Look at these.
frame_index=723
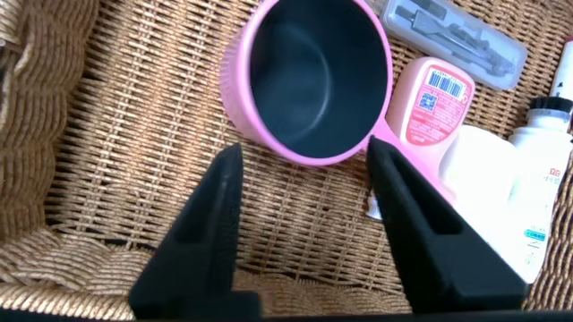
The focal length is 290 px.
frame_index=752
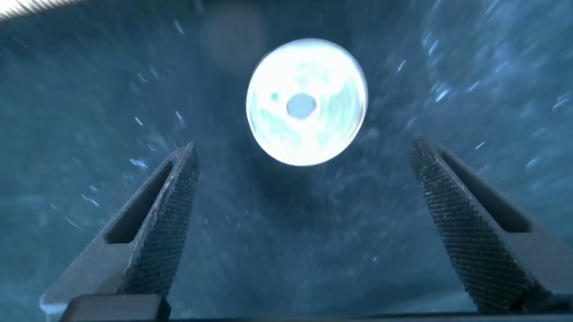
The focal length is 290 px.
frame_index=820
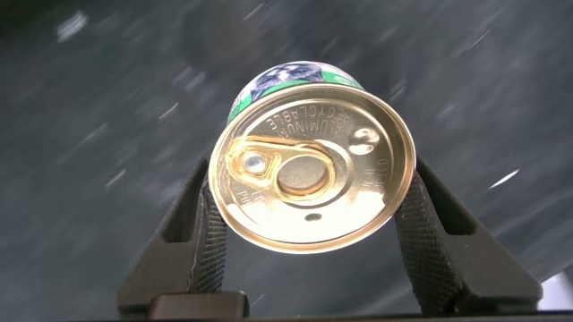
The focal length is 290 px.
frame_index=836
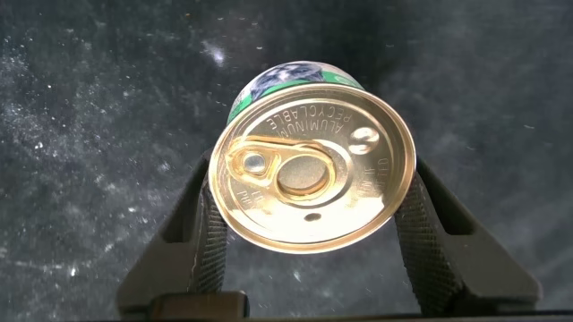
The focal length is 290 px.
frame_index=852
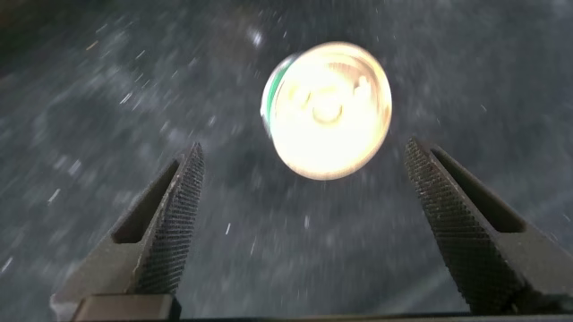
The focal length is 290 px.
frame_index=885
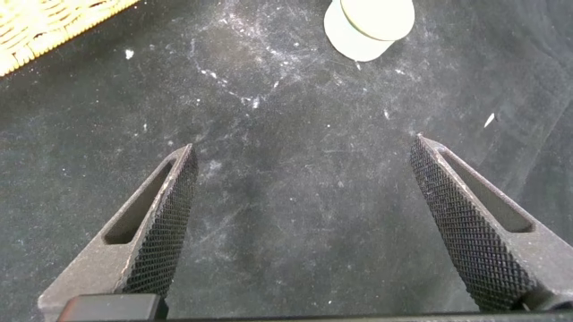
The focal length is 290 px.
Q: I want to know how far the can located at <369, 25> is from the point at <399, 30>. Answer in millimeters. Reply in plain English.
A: Estimated: 27 mm.
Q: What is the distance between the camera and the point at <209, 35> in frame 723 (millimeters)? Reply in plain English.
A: Its depth is about 188 mm.
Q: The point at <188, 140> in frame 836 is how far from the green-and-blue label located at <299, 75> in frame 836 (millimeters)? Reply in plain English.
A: Best guess: 57 mm.
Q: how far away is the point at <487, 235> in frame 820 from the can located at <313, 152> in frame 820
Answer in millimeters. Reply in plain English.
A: Around 54 mm.
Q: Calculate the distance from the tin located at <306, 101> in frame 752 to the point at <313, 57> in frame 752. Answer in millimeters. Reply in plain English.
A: I get 23 mm.
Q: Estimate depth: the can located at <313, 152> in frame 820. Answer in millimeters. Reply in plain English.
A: 95 mm.
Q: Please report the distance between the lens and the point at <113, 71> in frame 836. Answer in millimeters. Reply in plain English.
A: Approximately 105 mm.
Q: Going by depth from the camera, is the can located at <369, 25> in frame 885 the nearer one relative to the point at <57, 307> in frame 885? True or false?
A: False
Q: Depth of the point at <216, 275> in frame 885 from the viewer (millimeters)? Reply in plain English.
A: It's 181 mm away.
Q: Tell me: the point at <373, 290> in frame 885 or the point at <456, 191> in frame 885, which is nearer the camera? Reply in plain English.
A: The point at <456, 191> in frame 885 is nearer.
